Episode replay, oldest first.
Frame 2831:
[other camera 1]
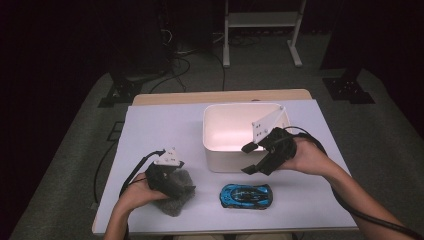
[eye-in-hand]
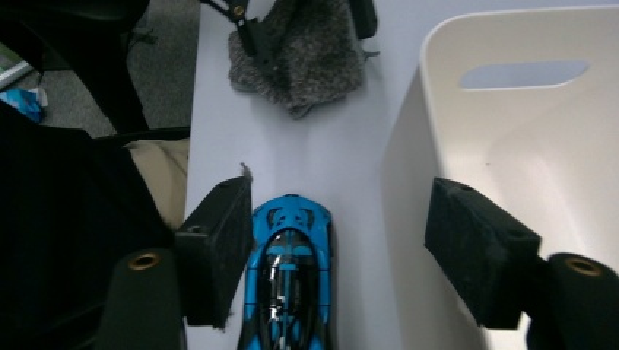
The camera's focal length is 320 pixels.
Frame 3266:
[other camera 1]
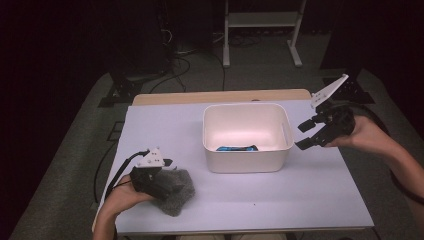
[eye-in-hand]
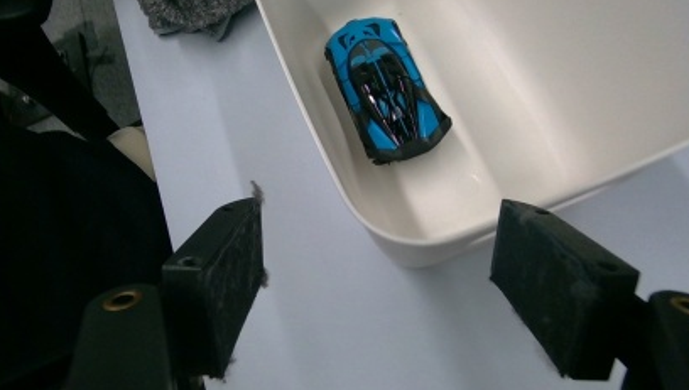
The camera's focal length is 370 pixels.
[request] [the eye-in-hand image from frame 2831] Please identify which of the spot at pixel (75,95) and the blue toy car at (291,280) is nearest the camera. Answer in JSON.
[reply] {"answer": "blue toy car at (291,280)"}
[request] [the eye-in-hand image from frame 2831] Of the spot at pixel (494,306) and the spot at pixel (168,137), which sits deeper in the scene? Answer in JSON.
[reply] {"answer": "spot at pixel (168,137)"}
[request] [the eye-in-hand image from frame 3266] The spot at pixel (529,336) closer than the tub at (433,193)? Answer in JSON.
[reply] {"answer": true}
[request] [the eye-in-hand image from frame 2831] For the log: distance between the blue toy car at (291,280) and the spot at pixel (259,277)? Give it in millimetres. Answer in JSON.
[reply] {"answer_mm": 24}
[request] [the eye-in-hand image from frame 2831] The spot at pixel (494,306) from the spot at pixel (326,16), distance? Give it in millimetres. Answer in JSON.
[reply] {"answer_mm": 278}
